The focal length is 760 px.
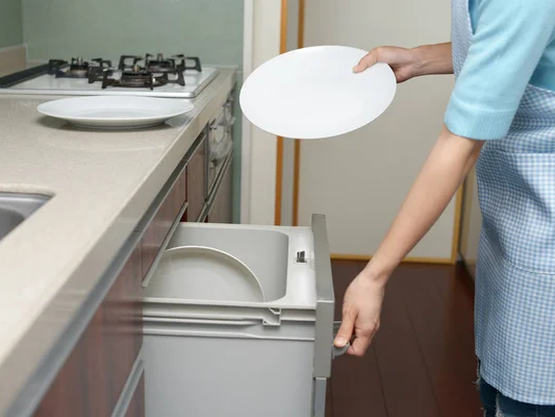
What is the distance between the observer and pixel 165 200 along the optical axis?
4.19 ft

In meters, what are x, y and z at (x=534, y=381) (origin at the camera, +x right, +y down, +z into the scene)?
(0.37, 0.25, 1.11)

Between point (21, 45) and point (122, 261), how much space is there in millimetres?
1747

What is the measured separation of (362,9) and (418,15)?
9.1 inches

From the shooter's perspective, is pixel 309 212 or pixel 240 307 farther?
pixel 309 212

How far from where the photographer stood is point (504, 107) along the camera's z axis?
0.91 meters

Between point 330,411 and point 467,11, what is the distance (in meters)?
1.40

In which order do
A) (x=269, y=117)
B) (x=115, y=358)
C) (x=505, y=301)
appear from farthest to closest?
(x=269, y=117), (x=505, y=301), (x=115, y=358)

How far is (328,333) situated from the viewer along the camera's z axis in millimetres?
1067

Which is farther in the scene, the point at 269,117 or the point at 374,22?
the point at 374,22

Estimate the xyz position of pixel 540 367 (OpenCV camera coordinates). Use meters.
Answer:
(0.38, 0.23, 1.10)

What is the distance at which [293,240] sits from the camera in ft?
4.66

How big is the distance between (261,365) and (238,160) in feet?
4.83

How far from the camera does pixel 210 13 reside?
248cm

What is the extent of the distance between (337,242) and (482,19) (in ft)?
8.54

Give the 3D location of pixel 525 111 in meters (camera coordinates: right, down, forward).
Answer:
(0.34, -0.13, 1.03)

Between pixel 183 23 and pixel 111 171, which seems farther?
pixel 183 23

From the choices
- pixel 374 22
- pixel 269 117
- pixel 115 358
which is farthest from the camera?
pixel 374 22

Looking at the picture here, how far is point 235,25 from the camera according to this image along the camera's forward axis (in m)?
2.48

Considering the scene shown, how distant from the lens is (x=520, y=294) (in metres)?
1.08

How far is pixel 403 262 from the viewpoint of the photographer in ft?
11.5

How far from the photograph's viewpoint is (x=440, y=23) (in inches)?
126

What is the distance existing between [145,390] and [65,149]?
398 millimetres
